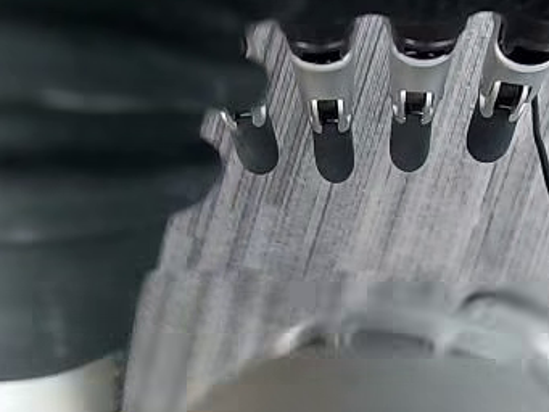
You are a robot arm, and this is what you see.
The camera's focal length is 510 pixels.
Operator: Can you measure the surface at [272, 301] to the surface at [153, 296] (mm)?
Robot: I'd say 157 mm.
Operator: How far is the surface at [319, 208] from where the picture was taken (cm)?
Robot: 61.8 cm or so.
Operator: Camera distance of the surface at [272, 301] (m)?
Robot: It's roughly 0.617 m from the lens.
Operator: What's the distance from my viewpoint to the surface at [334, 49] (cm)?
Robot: Depth: 13.5 cm.
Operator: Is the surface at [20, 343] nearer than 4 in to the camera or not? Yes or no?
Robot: yes
